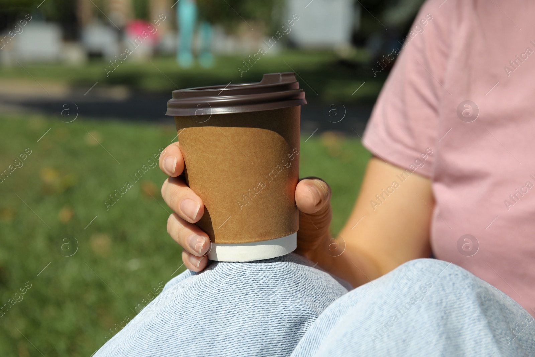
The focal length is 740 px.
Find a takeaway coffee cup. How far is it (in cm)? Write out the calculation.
Pixel: (243, 163)
Endpoints: (236, 84), (252, 259)
Size in the image = sqrt((252 - 236)**2 + (259 - 84)**2) = 176 px
Real size ~ 11.4 cm
Depth = focal length * real size / size in the image = 740 * 11.4 / 176 = 47.9 cm
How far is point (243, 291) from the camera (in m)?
0.47
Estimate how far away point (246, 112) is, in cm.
46.4
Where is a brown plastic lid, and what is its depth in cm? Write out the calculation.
Pixel: (238, 96)
Endpoints: (167, 105), (302, 90)
Size in the image = sqrt((302 - 167)**2 + (105 - 90)**2) = 136 px
Real size ~ 8.5 cm
Depth = focal length * real size / size in the image = 740 * 8.5 / 136 = 46.2 cm
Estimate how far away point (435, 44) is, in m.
0.59
